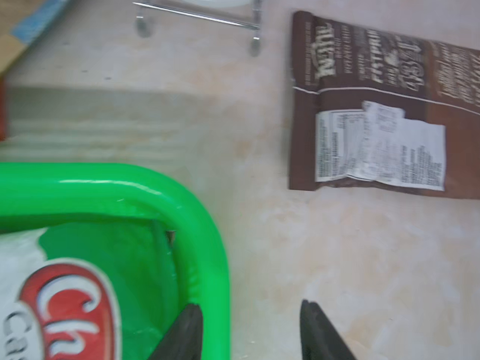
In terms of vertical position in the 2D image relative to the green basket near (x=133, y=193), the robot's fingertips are further down.
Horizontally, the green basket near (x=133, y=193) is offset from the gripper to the left.
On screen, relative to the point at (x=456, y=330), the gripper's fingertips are higher.
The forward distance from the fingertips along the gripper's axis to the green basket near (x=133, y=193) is 2.3 in.
